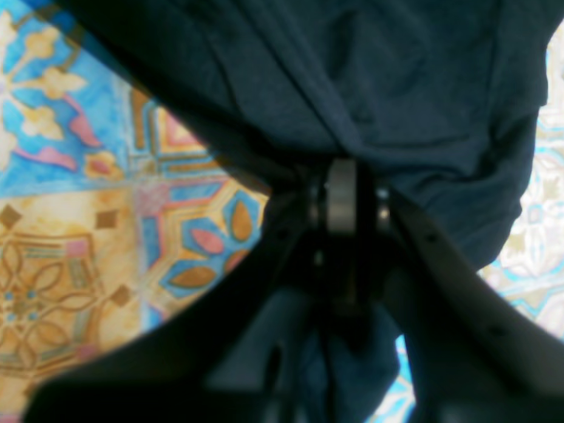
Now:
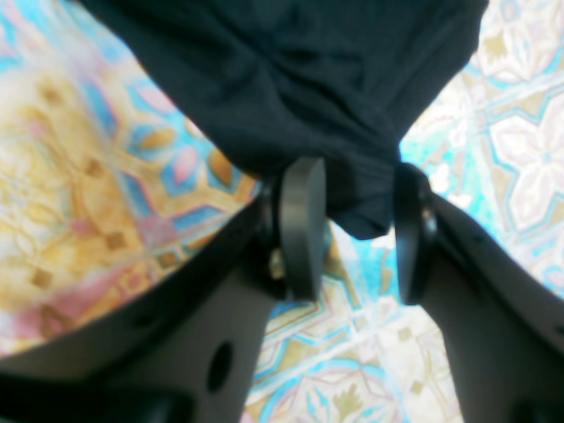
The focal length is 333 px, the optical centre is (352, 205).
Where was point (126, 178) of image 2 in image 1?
[151, 310]
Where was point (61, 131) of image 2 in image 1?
[100, 252]
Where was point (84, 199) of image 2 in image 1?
[100, 325]
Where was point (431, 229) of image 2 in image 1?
on the gripper
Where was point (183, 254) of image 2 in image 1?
hidden
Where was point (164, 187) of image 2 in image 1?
hidden
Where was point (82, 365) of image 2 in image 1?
on the gripper
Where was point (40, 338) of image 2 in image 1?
out of view
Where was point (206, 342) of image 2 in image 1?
on the gripper
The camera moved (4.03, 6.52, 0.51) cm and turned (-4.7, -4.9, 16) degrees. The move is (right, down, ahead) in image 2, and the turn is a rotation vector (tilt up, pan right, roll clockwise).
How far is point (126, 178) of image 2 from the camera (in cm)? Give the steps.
Same point in image 1: (151, 310)
Lens distortion: small
Corrected for the turn = (151, 310) rotated by (4.7, 4.9, -16) degrees = (222, 321)
Parallax in y = 321 − 178 = 143 px
Pixels from centre = 321 − 205 = 116 px
Depth = (focal length × move down − pixels from centre × move ahead) ÷ parallax = (333 × 6.52 − 116 × 0.51) ÷ 143 = (2171.16 − 59.16) ÷ 143 = 2112 ÷ 143 = 14.8 cm
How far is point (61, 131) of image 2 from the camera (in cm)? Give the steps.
Same point in image 1: (100, 252)
Lens distortion: small
Corrected for the turn = (100, 252) rotated by (4.7, 4.9, -16) degrees = (162, 282)
Parallax in y = 282 − 131 = 151 px
Pixels from centre = 282 − 205 = 77 px
Depth = (focal length × move down − pixels from centre × move ahead) ÷ parallax = (333 × 6.52 − 77 × 0.51) ÷ 151 = (2171.16 − 39.27) ÷ 151 = 2131.89 ÷ 151 = 14.1 cm
